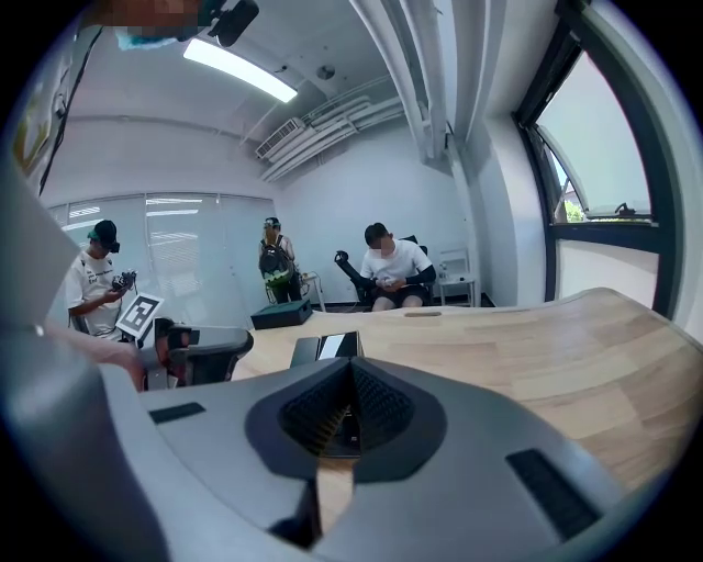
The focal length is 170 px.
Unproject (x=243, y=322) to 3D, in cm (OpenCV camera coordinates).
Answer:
(-174.6, 72.6, 237.3)

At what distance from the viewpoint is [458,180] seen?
1.403m

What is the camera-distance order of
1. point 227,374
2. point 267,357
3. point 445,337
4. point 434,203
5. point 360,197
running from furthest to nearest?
point 360,197, point 434,203, point 267,357, point 445,337, point 227,374

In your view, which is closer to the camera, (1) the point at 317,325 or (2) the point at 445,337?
(2) the point at 445,337

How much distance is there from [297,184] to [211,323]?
2.792 m

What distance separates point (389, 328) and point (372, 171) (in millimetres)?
2453

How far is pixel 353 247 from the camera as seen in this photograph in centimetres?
262.4

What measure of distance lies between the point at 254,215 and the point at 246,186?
569 mm

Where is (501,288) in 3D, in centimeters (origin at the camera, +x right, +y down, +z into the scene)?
(144.3, 10.2, 126.8)

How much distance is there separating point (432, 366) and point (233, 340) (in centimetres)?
32.7

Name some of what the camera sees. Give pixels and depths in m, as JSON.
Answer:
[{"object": "telephone", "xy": [324, 348], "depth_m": 0.264}]

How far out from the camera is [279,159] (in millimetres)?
2350

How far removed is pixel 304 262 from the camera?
10.367 feet

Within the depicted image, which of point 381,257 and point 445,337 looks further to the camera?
point 381,257

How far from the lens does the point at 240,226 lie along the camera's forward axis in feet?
7.938

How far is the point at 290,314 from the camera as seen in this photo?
2.089 ft

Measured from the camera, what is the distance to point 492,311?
38.4 cm

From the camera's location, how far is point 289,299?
1.960 m
